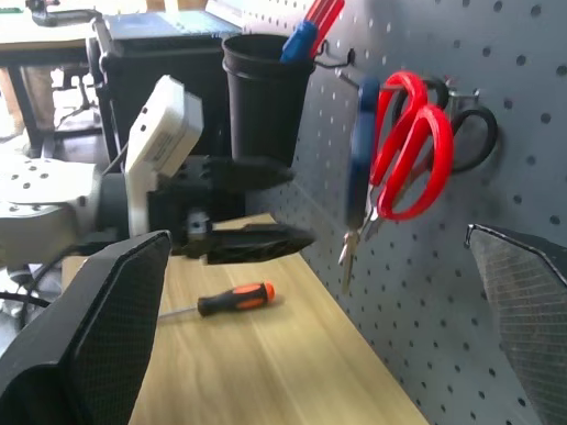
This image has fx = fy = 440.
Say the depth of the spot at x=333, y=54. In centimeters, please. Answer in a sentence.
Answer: The range from the camera to the spot at x=333, y=54 is 42.3 cm.
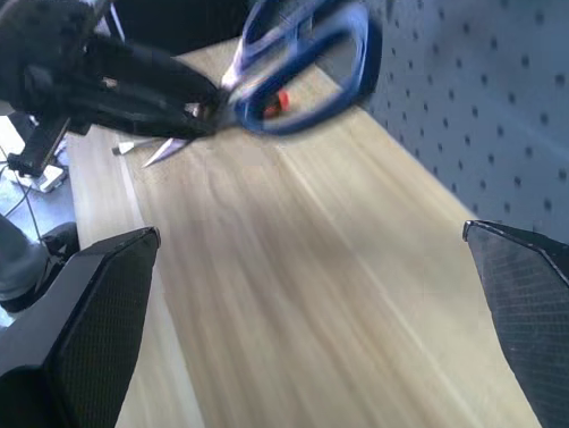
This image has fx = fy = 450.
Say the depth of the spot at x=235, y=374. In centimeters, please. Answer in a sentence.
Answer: The range from the camera to the spot at x=235, y=374 is 28.6 cm.
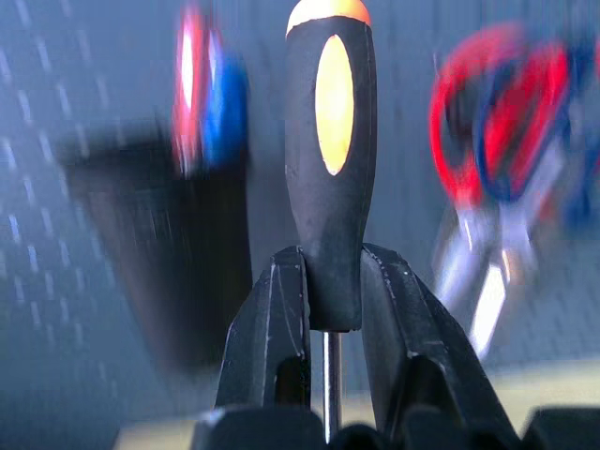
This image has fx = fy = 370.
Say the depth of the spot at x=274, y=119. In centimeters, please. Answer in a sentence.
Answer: The range from the camera to the spot at x=274, y=119 is 24.9 cm.
